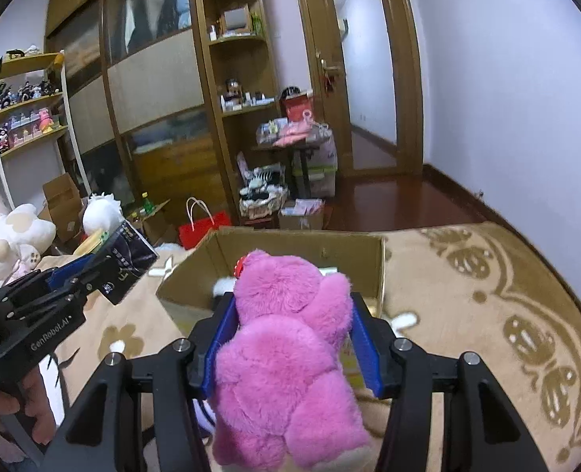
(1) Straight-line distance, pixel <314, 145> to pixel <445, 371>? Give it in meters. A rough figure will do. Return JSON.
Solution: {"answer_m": 1.3}
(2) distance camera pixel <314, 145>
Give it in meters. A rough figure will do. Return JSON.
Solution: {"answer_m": 1.2}
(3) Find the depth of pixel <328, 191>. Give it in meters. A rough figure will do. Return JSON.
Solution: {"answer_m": 1.6}
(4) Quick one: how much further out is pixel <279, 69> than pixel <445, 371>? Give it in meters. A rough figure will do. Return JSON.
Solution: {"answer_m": 1.4}
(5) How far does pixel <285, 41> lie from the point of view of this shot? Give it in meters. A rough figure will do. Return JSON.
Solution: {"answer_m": 1.4}
